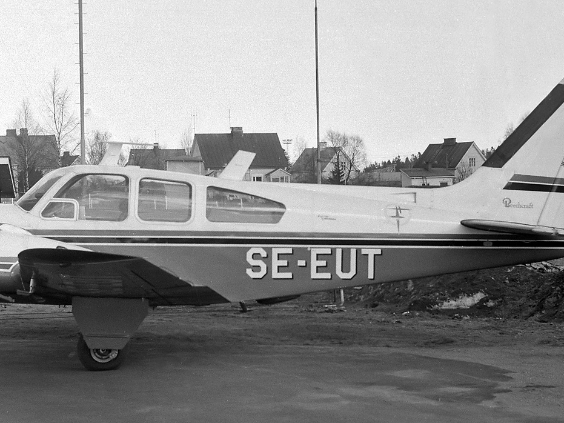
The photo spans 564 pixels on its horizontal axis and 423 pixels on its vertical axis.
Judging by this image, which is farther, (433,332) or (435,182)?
(435,182)

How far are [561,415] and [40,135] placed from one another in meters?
48.2

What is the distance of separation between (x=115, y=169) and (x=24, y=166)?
37.9 meters

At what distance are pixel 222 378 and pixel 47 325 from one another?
5.47 m

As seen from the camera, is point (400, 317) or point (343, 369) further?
point (400, 317)

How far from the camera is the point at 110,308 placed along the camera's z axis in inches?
328

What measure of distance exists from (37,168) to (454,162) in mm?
45531

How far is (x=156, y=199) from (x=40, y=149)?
4205 cm

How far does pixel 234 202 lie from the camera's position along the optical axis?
9.11 m

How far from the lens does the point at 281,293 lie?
9260 millimetres

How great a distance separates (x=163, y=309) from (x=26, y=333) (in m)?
3.88

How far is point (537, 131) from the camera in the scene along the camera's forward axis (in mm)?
10043

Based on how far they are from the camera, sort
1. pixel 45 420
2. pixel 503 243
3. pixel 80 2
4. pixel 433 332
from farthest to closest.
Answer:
pixel 80 2
pixel 433 332
pixel 503 243
pixel 45 420

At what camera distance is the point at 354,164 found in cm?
8050

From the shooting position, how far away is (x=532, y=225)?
9892 millimetres

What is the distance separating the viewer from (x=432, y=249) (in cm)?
959

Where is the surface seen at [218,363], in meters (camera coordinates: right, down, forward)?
(-0.83, 1.98, 8.93)

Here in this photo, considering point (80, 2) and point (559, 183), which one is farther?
point (80, 2)

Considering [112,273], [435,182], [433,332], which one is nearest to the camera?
[112,273]

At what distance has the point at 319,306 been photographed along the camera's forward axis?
52.1 feet

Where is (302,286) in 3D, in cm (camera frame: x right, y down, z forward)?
(27, 100, 926)

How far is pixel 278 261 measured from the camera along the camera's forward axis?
9160mm

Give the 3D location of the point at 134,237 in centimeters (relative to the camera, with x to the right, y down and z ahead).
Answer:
(-189, 33, 879)
